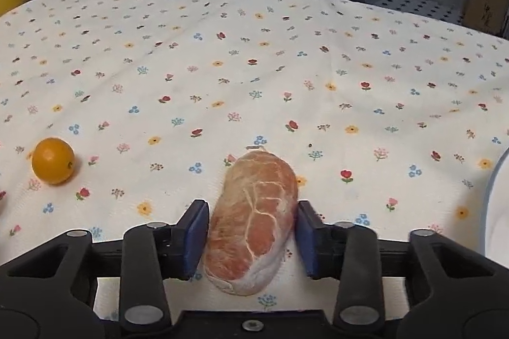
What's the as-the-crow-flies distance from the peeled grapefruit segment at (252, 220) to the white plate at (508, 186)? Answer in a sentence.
My estimate is 121 mm.

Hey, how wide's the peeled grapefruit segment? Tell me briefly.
About 31 mm across.

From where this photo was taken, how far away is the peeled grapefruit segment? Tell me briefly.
Estimated at 131 mm.

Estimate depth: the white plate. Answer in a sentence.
The camera is 141 mm from the white plate.

